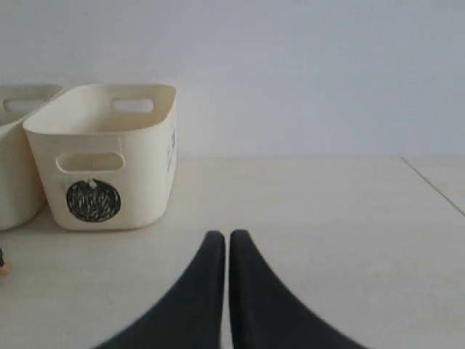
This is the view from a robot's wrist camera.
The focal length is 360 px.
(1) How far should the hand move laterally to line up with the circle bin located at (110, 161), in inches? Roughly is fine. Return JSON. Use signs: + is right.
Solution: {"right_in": -6}
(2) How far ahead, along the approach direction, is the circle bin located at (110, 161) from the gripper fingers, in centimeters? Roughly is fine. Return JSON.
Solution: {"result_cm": 34}
